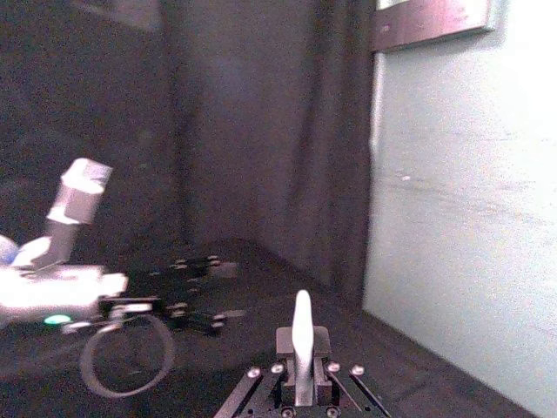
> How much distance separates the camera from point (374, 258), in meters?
approx. 0.94 m
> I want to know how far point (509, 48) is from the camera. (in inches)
approx. 24 in
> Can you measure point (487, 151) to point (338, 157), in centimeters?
approx. 33 cm
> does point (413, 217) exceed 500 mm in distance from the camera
yes
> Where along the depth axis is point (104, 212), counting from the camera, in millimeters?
approx. 743 mm
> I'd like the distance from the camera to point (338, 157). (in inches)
approx. 35 in
